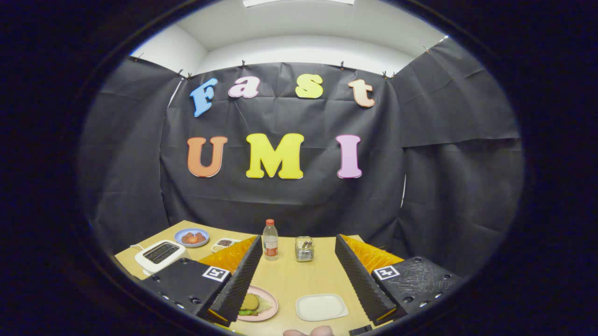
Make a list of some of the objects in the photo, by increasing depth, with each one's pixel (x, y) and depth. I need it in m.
- plastic bottle: [270, 234]; 0.520 m
- metal wire basket: [304, 245]; 0.562 m
- blue letter: [199, 95]; 0.841 m
- orange letter: [195, 144]; 0.850 m
- yellow letter: [287, 152]; 0.932 m
- yellow letter: [309, 87]; 0.934 m
- orange letter: [360, 88]; 0.937 m

